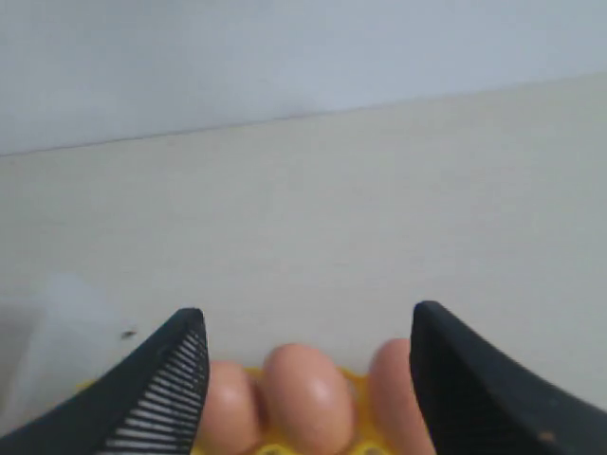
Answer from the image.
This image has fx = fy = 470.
If the jaws kept going straight ahead, would they pass within 30 millimetres of the brown egg at (306, 391)? (yes/no) No.
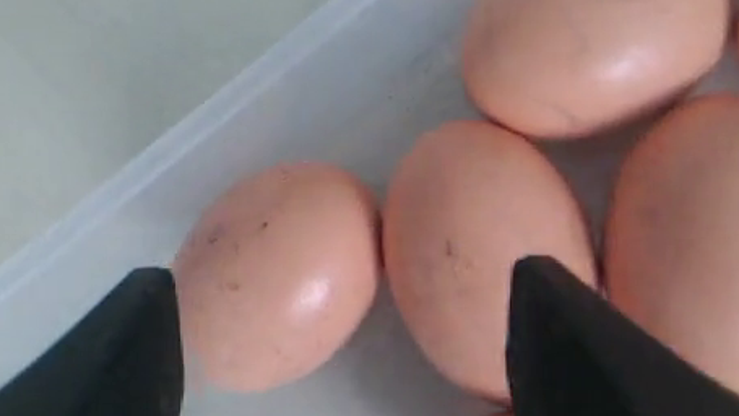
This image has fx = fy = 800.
If the jaws kept going straight ahead, would they pass within 40 millimetres of the brown egg at (726, 231)? (yes/no) No.
